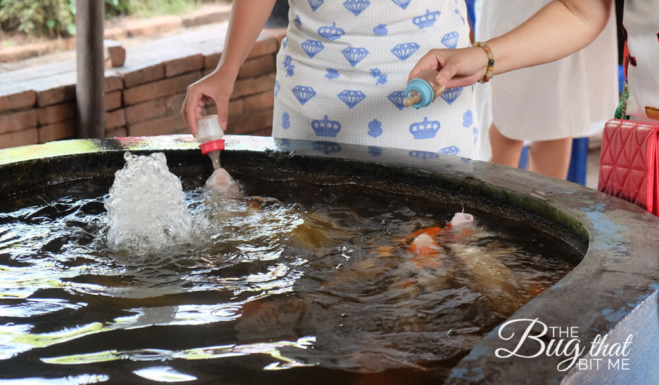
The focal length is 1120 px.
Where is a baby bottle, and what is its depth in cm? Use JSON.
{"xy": [210, 138], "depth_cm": 189.4}
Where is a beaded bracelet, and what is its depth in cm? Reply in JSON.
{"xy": [489, 61], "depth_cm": 176.2}
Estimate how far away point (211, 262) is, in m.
1.608
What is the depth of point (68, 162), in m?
1.928
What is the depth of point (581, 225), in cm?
156.3
